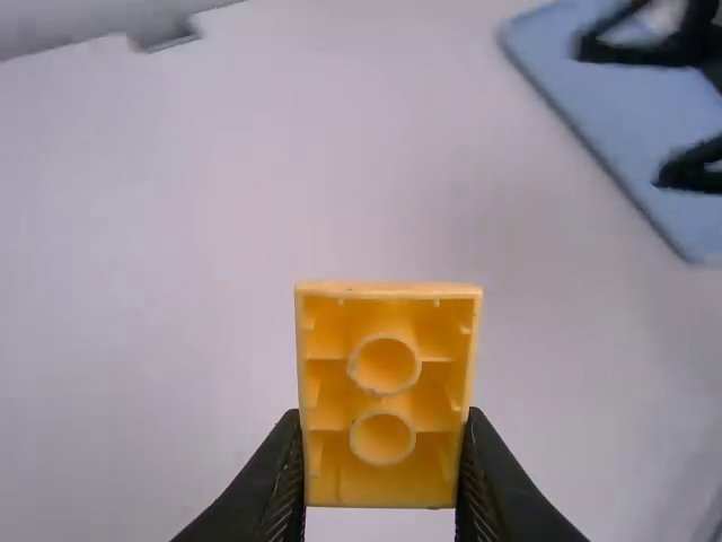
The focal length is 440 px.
From where this photo was taken, how far away is the yellow block located at 382,323? I need it in inches. Answer in a sentence. -> In this image, the depth of the yellow block located at 382,323 is roughly 3.1 inches.
How far would I have to move to get from the yellow block located at 382,323 to the spot at pixel 561,255 in a straight line? I need it in inches. Answer in a sentence. -> The straight-line distance between the yellow block located at 382,323 and the spot at pixel 561,255 is 16.7 inches.
How far back from the lens is the spot at pixel 272,381? I need it in inches. Answer in a sentence. -> The spot at pixel 272,381 lies at roughly 13.1 inches from the camera.
So how far away from us is the spot at pixel 625,332 in this picture? I need it in inches. Answer in a sentence. -> The distance from the camera to the spot at pixel 625,332 is 17.5 inches.
Need depth of the spot at pixel 325,372 from the camera. I need it in inches. Tell me briefly. -> The spot at pixel 325,372 sits 3.2 inches from the camera.
Q: distance between the spot at pixel 285,403 and the spot at pixel 625,332? I need it in inches. Answer in a sentence. -> The actual distance between the spot at pixel 285,403 and the spot at pixel 625,332 is close to 13.5 inches.
What's the distance to the spot at pixel 458,352 from the camera position? I need it in inches. Answer in a sentence. -> Seen from the camera, the spot at pixel 458,352 lies at a depth of 3.1 inches.
Given the spot at pixel 285,403 and the spot at pixel 561,255, return the one closer to the camera. Answer in a sentence. -> Of the two, the spot at pixel 285,403 and the spot at pixel 561,255, the one nearest the camera is the spot at pixel 285,403.
